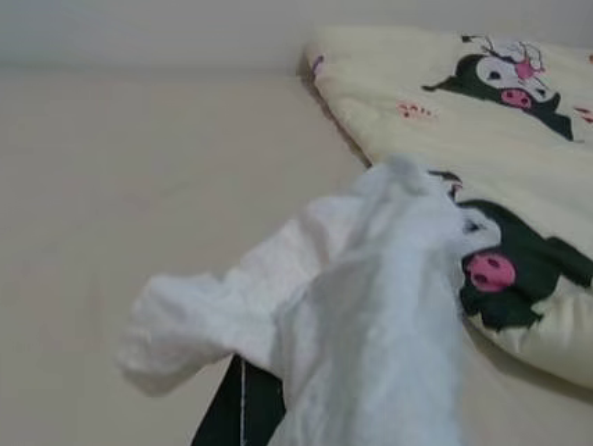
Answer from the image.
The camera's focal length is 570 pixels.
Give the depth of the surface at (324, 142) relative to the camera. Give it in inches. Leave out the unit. 31
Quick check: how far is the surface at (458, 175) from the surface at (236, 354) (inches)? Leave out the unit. 23
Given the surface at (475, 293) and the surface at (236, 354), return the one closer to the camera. surface at (236, 354)
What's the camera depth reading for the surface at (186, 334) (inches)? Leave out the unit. 4
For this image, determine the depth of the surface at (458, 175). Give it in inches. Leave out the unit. 26
